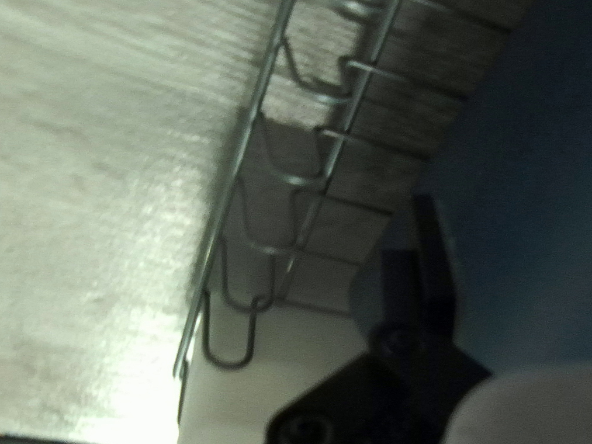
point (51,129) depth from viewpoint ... 23.8cm.
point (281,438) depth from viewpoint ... 9.8cm.
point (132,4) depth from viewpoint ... 21.6cm.
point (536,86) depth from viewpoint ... 17.7cm.
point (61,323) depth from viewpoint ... 28.5cm.
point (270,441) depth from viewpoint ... 10.1cm.
